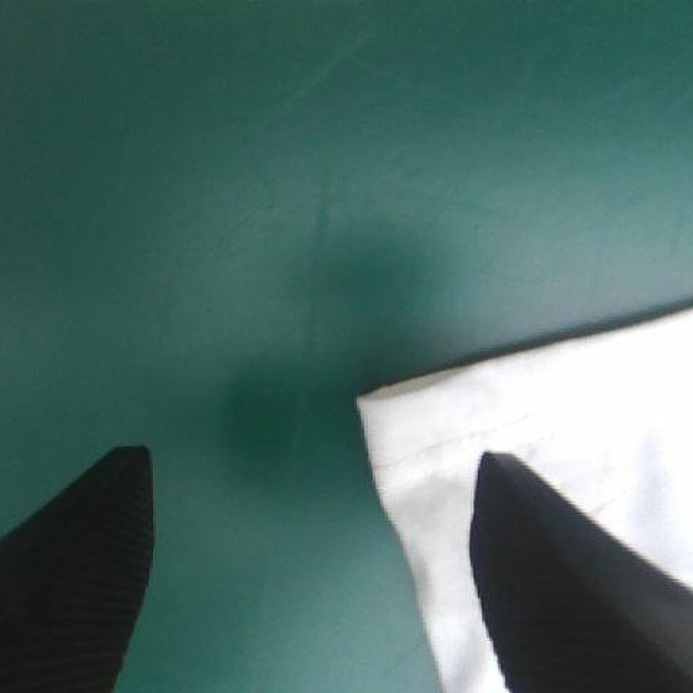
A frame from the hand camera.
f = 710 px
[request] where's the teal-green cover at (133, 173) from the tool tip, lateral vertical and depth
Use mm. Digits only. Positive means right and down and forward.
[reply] -40, -46, 59
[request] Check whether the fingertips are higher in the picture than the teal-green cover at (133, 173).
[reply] no
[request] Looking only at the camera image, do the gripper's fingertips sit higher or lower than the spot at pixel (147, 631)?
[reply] higher
